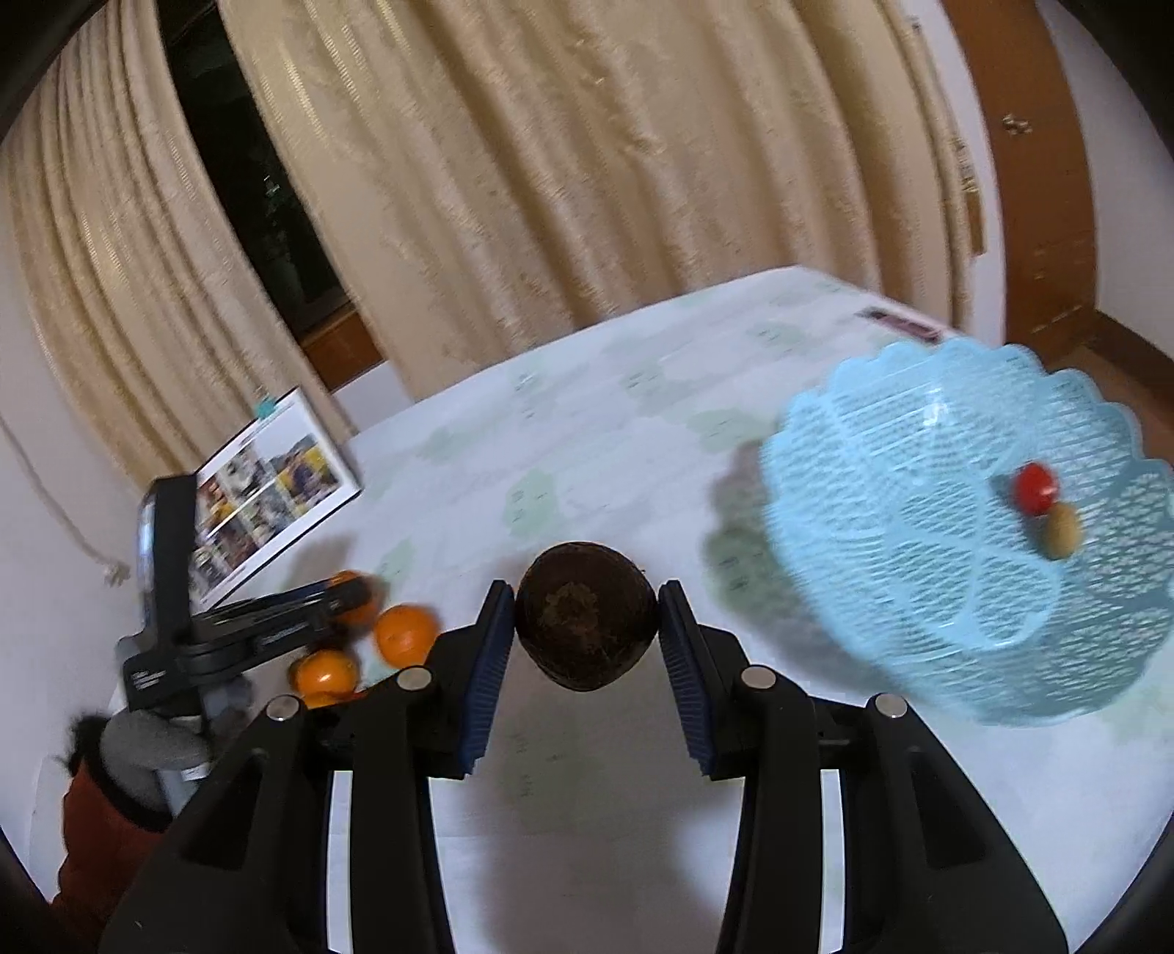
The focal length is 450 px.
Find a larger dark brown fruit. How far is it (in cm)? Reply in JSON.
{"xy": [585, 621], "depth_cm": 11.2}
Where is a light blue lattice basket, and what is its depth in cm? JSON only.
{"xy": [916, 470], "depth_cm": 19.7}
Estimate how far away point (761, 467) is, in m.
0.260
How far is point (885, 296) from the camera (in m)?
0.724
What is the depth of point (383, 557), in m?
0.347
